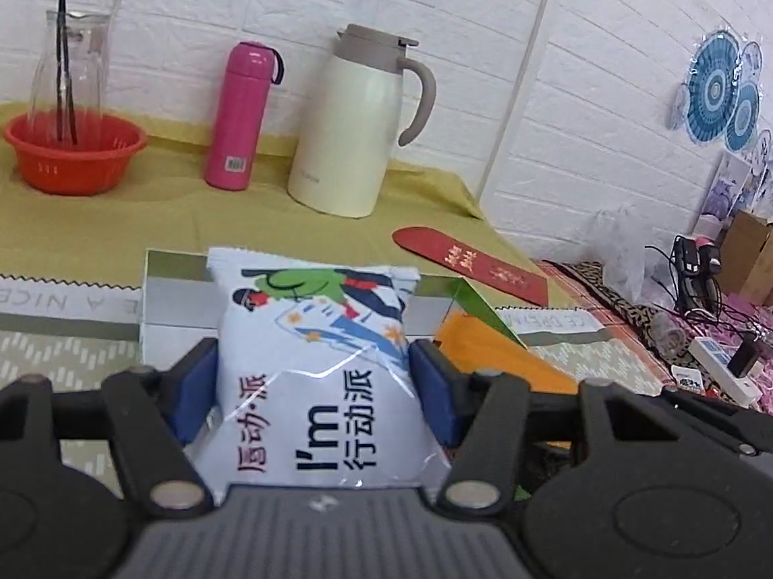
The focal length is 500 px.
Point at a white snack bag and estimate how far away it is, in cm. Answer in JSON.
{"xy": [317, 397], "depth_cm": 12.6}
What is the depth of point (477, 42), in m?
0.771
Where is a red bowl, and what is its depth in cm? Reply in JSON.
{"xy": [59, 172], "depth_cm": 50.0}
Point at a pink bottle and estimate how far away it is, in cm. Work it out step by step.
Pixel: (257, 65)
Edges: (222, 189), (262, 44)
Size in the image = √((262 - 222)² + (189 - 44)²) = 150 px
Actual size ≈ 20.0 cm
Depth = focal length · actual size / size in the image = 500 · 20.0 / 150 = 66.7 cm
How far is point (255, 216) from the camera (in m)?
0.633
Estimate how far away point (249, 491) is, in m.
0.061
